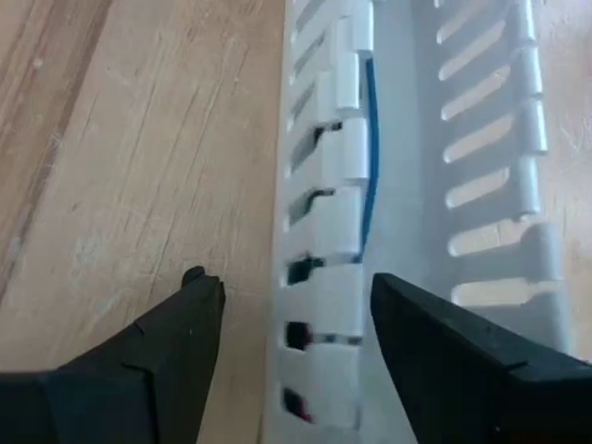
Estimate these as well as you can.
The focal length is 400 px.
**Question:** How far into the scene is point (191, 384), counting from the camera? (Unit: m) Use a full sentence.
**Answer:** The camera is separated from point (191, 384) by 0.076 meters.

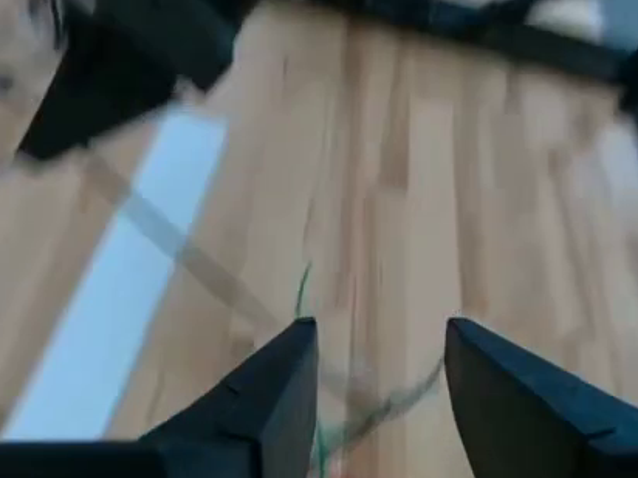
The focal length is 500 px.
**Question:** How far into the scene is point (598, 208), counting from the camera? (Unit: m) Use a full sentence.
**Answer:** The camera is separated from point (598, 208) by 0.487 meters.

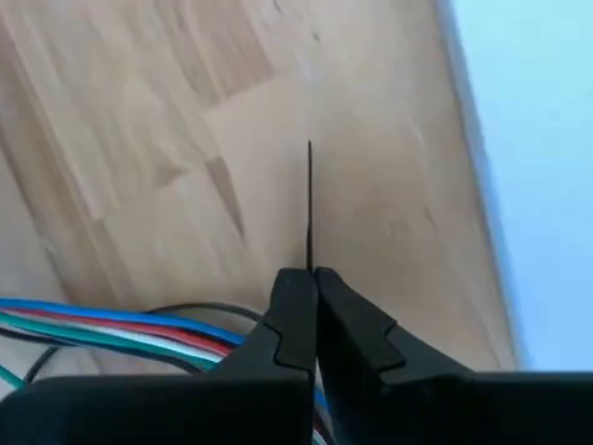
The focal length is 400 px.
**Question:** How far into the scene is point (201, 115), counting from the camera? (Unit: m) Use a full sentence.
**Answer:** The camera is separated from point (201, 115) by 0.081 meters.

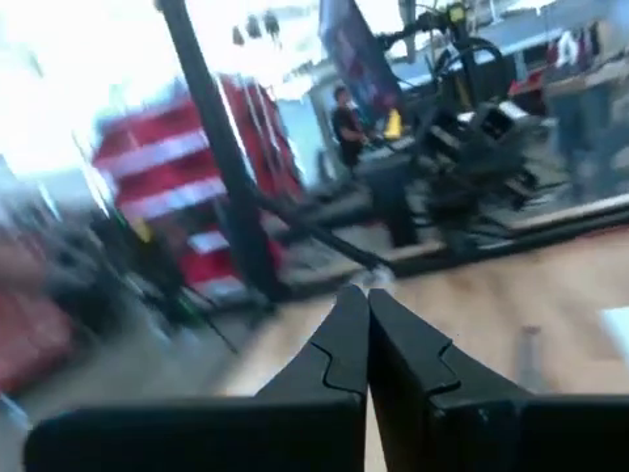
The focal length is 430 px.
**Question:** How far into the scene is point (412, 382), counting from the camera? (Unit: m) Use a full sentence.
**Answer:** The camera is separated from point (412, 382) by 0.066 meters.

